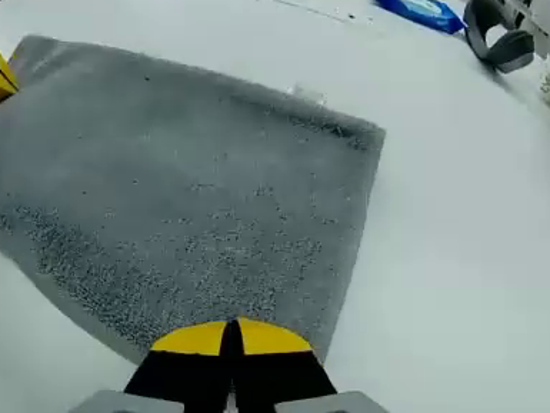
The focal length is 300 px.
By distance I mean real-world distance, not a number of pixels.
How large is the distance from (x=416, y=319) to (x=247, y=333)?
11.2cm

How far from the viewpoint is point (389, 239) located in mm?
178

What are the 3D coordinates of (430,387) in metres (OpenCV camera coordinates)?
(0.094, 0.104, 0.134)

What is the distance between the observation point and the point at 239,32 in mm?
274

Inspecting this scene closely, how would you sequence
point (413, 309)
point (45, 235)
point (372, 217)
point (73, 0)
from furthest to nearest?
point (73, 0), point (372, 217), point (413, 309), point (45, 235)

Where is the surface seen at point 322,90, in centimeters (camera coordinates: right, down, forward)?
(4.2, -9.5, 23.9)

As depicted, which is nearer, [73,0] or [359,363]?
[359,363]

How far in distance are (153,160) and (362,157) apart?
12.5 cm

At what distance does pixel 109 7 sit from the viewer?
0.287 m

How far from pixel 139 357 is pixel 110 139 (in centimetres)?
13.1

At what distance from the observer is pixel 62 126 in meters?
0.165

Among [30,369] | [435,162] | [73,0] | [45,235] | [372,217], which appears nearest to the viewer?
[30,369]

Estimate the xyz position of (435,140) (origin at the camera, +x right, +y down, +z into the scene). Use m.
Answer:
(0.143, -0.054, 0.235)

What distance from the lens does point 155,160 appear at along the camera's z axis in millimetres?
162

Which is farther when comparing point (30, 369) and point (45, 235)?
point (45, 235)

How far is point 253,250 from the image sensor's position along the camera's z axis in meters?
0.144

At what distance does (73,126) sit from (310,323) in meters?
0.190

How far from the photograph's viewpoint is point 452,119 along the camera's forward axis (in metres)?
0.260

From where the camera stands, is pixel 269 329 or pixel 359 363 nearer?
pixel 269 329

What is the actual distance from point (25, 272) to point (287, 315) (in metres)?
0.143

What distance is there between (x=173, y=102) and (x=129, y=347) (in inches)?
6.06

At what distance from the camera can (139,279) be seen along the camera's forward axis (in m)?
0.130

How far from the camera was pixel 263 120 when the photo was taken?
0.185 m
